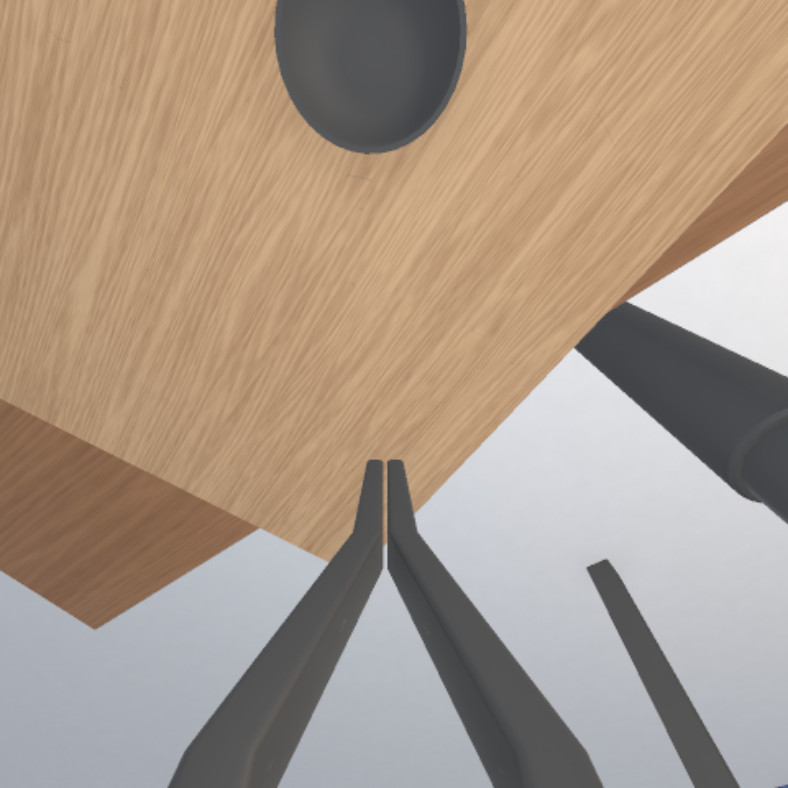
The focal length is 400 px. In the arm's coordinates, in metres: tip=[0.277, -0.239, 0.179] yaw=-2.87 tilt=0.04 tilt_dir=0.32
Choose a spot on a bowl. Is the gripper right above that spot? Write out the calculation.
Bowl: pixel (370, 66)
Spot straight below the gripper: (395, 308)
Gap right in the image: about -0.015 m
Gap up in the image: about 0.131 m
Image right, in the arm's axes = (cos(yaw), sin(yaw)) = (cos(-2.87), sin(-2.87)) = (-0.963, -0.268)
Image up, in the arm's axes = (-sin(yaw), cos(yaw)) = (0.268, -0.963)
Move = gap right * image right + gap up * image up = -0.015 * (-0.963, -0.268) + 0.131 * (0.268, -0.963) = (0.050, -0.122) m
Target = tip + move = (0.277, -0.239) + (0.050, -0.122) = (0.327, -0.361) m
Length of the move = sqrt(0.050^2 + (-0.122)^2) = 0.132 m
Lined up (within 0.02 m)? 0.132 >= 0.02, so no
